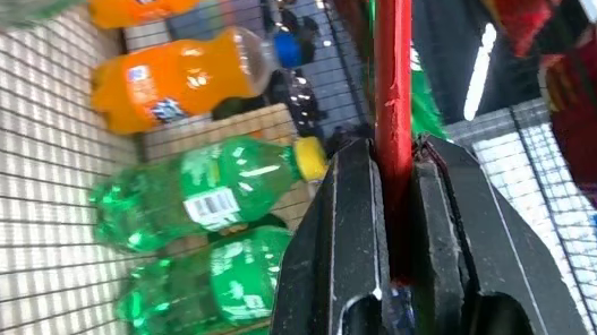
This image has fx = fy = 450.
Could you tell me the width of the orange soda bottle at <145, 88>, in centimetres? about 5.9 centimetres
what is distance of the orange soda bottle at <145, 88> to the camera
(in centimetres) about 32.9 centimetres
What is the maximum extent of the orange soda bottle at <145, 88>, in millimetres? about 165 millimetres
